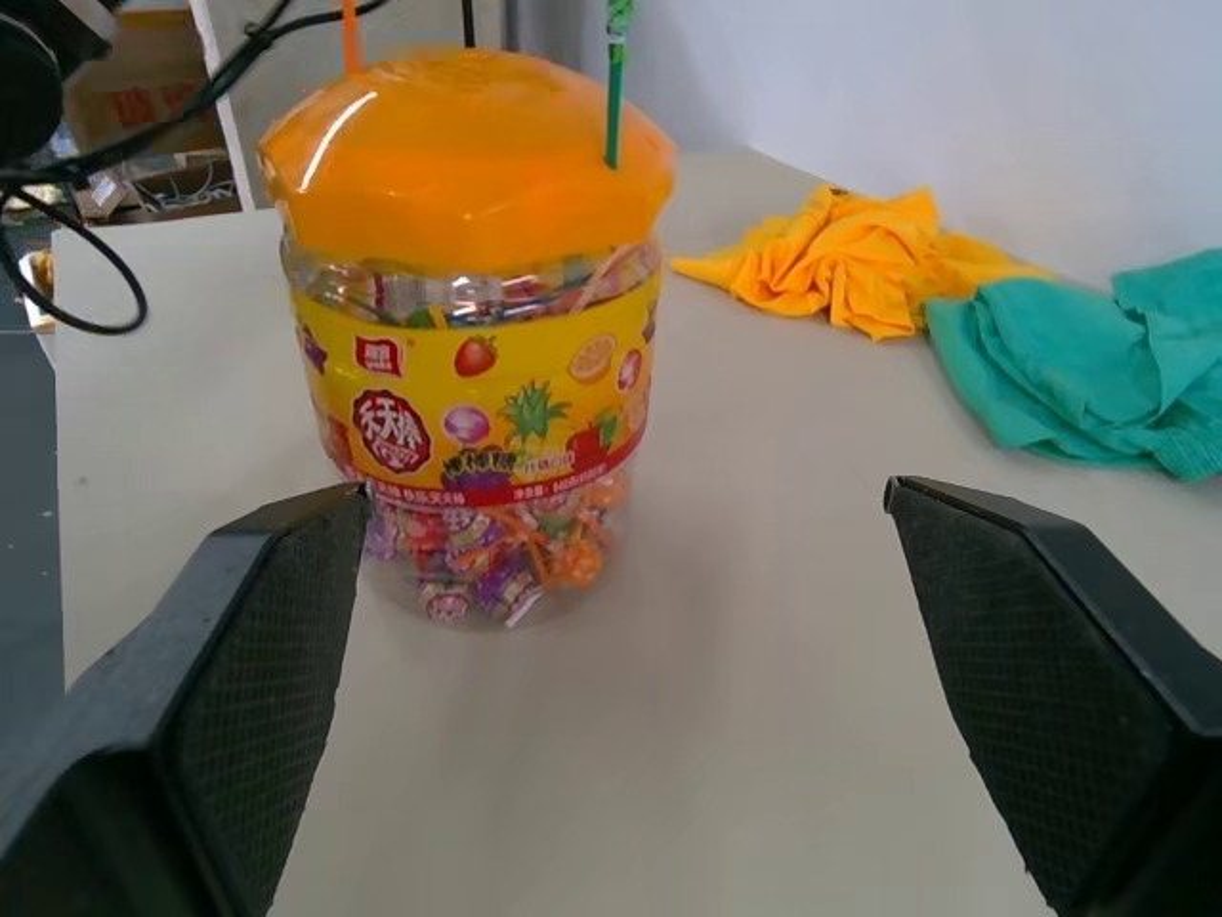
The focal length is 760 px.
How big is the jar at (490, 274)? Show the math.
Real size ≈ 22.4 cm
Opposite edges: (444, 52), (560, 608)
Size in pixels = √((560 - 444)² + (608 - 52)²) = 568 px
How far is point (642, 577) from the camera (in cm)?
36.5
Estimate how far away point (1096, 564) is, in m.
0.07
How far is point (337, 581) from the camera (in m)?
0.09
